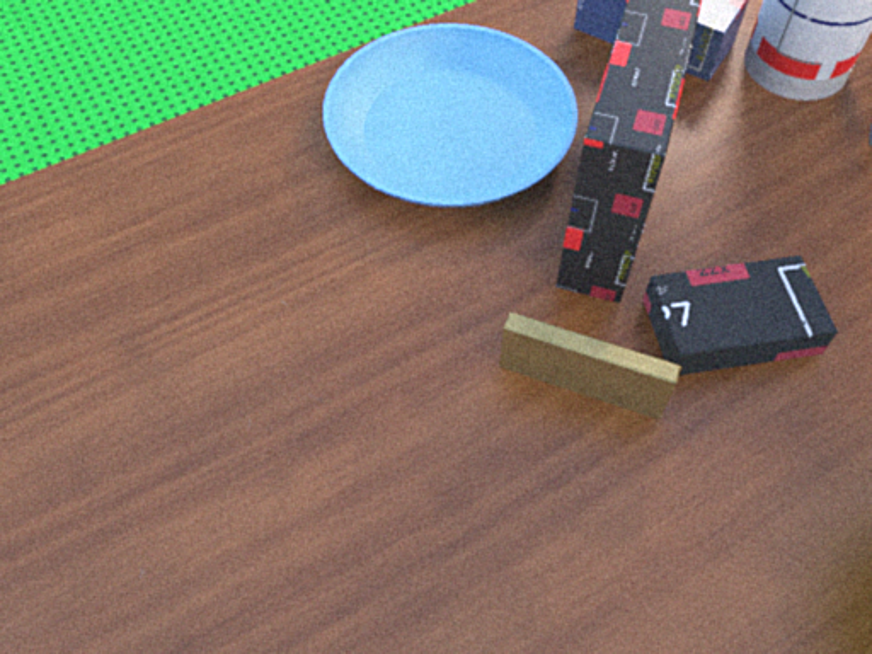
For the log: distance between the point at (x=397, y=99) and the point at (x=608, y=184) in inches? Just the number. 7.2
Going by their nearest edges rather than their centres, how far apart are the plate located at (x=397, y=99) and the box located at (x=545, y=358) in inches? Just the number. 3.1
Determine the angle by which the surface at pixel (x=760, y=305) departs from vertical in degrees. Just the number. 90
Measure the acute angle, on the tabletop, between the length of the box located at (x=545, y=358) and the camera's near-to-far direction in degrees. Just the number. 69
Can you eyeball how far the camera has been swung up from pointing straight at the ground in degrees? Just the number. 33
